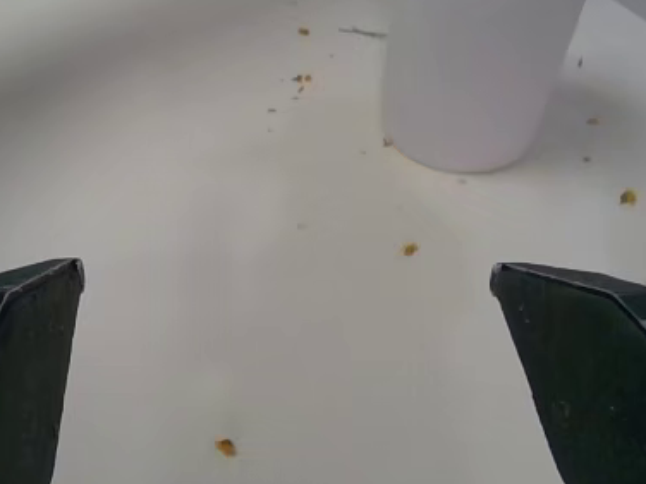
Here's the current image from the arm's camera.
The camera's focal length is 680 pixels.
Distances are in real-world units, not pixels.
As the crow flies, the spot at (x=311, y=287) to the spot at (x=11, y=119) is 18.6 cm.
From the lens, the spot at (x=167, y=347) is about 25.7 cm away.
The spot at (x=519, y=96) has a depth from the camera of 29.2 cm.
Measured from the camera, the spot at (x=11, y=119) is 33.6 cm away.
